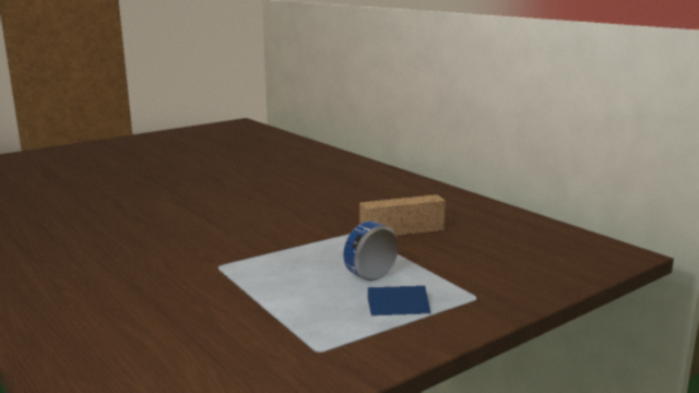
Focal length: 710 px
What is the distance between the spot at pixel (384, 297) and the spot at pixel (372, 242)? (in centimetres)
8.9
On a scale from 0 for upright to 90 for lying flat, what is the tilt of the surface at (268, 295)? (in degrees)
90
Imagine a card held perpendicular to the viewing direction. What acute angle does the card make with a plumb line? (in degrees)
18
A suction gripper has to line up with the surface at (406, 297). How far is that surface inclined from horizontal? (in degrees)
19
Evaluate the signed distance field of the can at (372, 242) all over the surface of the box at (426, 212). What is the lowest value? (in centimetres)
11.6
